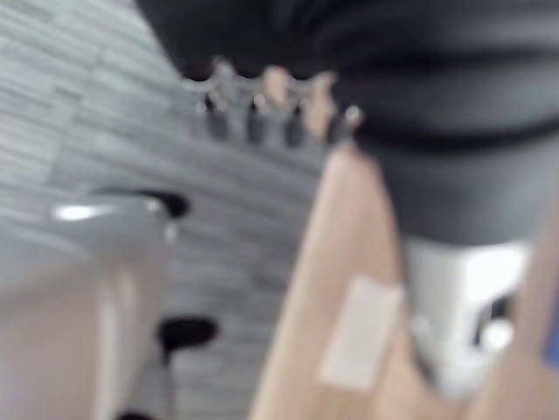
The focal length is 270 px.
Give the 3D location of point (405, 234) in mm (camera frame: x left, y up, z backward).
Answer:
(-46, -3, -105)

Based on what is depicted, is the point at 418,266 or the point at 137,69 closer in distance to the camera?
the point at 418,266

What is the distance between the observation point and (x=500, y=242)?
89mm

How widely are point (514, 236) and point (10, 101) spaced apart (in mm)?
741

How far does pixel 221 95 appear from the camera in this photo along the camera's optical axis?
0.121 m

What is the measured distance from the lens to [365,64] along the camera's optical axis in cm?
7.0

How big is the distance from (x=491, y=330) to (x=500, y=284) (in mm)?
31

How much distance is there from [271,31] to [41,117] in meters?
0.635

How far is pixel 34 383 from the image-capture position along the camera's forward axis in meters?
0.132

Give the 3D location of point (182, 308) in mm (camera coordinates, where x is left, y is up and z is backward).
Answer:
(227, -182, -602)

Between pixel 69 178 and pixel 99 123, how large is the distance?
0.390 ft

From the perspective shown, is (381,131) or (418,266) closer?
(381,131)

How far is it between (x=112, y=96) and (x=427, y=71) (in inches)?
24.59

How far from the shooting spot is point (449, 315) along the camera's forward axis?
12.1cm

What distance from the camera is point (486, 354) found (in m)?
0.135

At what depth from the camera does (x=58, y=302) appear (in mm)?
158

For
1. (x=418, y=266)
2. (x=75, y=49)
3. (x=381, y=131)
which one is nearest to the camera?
(x=381, y=131)

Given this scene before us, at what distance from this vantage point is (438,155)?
0.074m

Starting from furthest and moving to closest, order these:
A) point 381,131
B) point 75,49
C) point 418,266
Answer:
point 75,49
point 418,266
point 381,131

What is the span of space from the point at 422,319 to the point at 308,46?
0.418ft

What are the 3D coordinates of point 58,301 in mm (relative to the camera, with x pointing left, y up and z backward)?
(131, -44, -158)

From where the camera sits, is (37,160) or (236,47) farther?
(37,160)

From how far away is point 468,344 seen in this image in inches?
5.16
